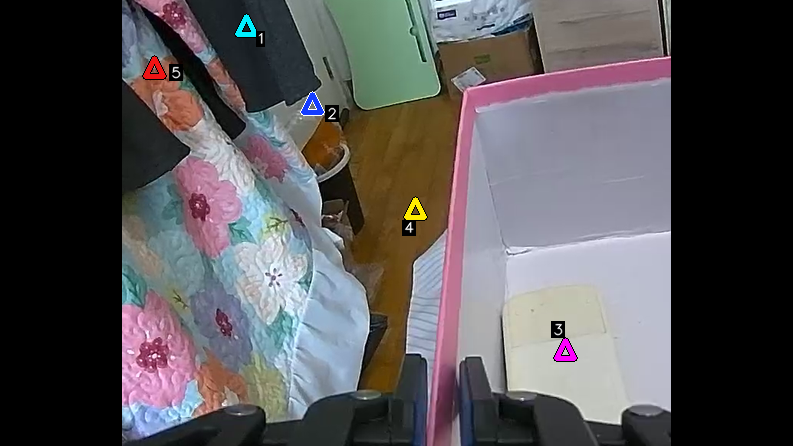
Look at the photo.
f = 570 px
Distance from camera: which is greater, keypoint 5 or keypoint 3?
keypoint 5
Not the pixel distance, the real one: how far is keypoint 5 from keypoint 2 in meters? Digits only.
1.37
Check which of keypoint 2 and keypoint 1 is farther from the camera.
keypoint 2
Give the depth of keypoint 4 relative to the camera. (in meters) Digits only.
1.78
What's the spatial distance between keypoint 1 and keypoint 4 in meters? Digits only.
1.05
